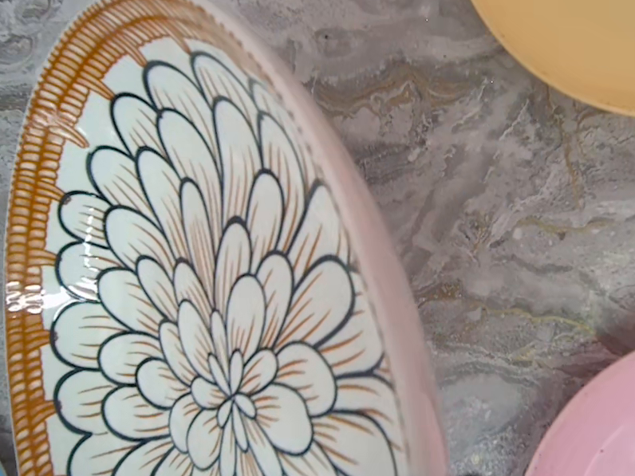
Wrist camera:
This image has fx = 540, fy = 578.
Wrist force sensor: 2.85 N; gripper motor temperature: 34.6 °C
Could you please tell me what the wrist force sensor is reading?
2.85 N
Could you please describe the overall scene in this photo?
A glossy dish decorated with a large, dark-outlined flower and a brown patterned border fills much of the left side. It is seen against a grey, marble-patterned surface with golden veins. Parts of a yellow-orange item and a pink item show at the right edge.
Could you figure out which of the spot at pixel [125, 229] and the spot at pixel [506, 261] is farther away? Use a full sentence.
Of the spot at pixel [125, 229] and the spot at pixel [506, 261], the one with the larger depth is the spot at pixel [506, 261].
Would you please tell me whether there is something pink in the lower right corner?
Yes, there is.
What's the distance to the flower plate seen at [204, 367] from the camera position (inches)? Use a full sentence.
The estimated depth of the flower plate seen at [204, 367] from the camera is 7.2 inches.
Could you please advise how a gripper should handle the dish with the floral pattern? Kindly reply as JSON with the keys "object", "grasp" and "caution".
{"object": "floral-patterned dish", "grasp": "hold it by the rim with a gentle, steady grip", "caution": "the glossy surface may be slippery, so move slowly and set it down softly"}
